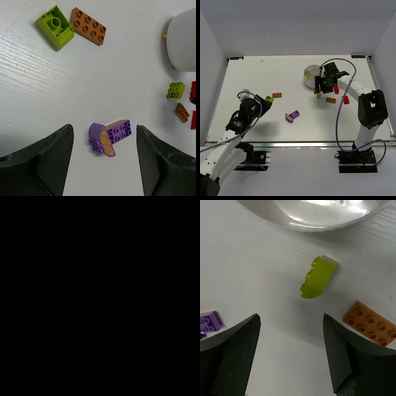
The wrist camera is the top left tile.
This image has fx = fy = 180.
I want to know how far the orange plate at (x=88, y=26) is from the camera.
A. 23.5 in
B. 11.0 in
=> B
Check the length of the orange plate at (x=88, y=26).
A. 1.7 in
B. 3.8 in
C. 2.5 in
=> C
